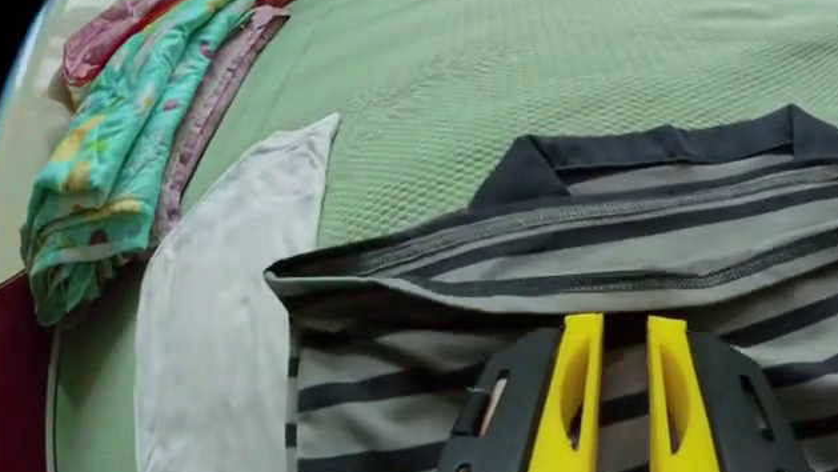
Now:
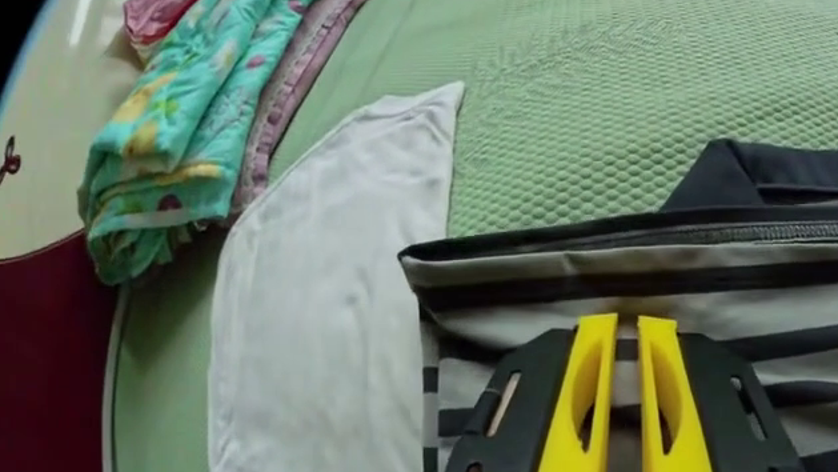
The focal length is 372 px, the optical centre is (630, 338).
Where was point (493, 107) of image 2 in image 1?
[359, 132]
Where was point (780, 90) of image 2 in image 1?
[589, 90]
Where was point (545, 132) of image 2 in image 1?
[396, 148]
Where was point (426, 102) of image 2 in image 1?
[308, 133]
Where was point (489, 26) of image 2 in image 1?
[365, 63]
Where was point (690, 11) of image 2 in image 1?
[528, 35]
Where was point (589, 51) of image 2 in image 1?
[439, 78]
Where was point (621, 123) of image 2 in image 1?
[454, 134]
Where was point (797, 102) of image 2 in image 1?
[603, 97]
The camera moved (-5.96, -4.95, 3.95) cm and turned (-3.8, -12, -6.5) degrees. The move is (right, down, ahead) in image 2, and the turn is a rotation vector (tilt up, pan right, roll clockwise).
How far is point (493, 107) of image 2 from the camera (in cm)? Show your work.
Same point in image 1: (359, 132)
Lens distortion: too large to triangulate
Depth by eye ~ 24.5 cm
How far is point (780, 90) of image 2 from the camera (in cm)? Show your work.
Same point in image 1: (589, 90)
Lens distortion: too large to triangulate
Depth by eye ~ 21.7 cm
